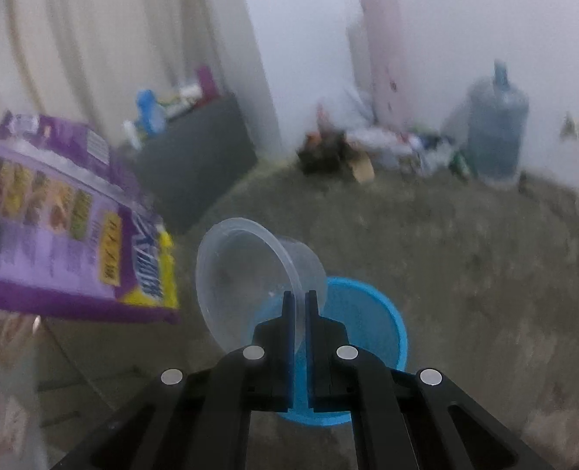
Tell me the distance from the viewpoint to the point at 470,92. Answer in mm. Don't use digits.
seven hundred eighty-six millimetres

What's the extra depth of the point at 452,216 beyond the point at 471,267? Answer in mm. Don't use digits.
one hundred fifty-seven millimetres

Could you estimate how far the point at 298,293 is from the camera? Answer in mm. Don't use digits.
one hundred eighteen millimetres

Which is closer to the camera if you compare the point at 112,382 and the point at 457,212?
the point at 112,382

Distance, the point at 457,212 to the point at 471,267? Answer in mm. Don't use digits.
two hundred forty-seven millimetres

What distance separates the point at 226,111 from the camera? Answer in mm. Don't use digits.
one thousand fifty-five millimetres

